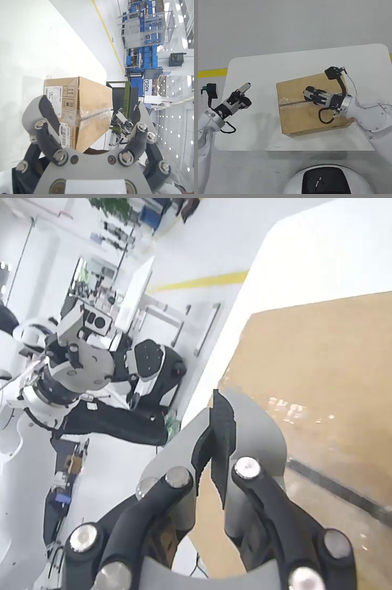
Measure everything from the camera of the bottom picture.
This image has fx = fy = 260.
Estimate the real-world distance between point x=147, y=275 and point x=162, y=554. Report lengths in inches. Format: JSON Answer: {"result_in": 79.3}
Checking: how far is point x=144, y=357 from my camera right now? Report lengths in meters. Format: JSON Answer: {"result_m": 0.368}
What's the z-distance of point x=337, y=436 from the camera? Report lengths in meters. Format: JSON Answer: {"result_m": 0.138}
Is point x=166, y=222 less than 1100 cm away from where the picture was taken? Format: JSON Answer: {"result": true}
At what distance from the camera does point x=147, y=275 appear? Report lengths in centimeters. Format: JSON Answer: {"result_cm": 185.8}
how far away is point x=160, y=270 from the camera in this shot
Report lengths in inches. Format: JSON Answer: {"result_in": 175.8}
